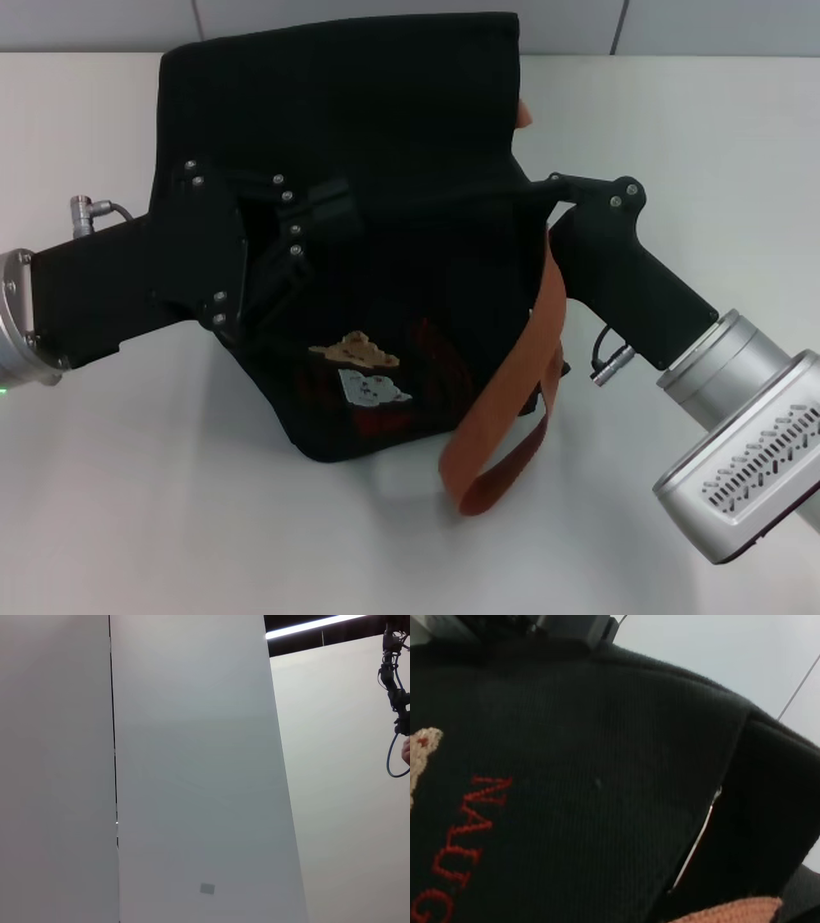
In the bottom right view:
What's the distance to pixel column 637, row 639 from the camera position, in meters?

approximately 0.802 m

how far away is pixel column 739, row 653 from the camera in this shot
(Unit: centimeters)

approximately 70.7 cm

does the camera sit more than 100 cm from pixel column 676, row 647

no

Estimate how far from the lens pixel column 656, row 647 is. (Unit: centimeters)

approximately 77.8 cm

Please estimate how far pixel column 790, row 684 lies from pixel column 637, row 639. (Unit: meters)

approximately 0.272 m

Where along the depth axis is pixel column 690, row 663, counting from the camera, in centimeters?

approximately 73.5 cm

